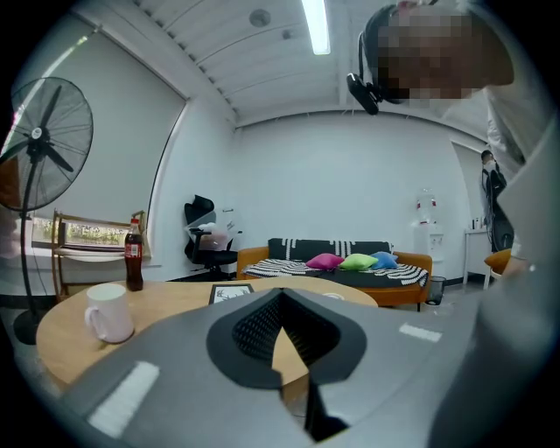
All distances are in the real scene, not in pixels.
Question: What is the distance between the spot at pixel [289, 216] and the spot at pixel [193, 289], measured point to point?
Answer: about 147 centimetres

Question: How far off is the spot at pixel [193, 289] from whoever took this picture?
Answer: about 41 centimetres

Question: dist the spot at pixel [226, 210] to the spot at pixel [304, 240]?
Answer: about 113 centimetres

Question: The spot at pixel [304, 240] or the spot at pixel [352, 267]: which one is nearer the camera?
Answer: the spot at pixel [352, 267]

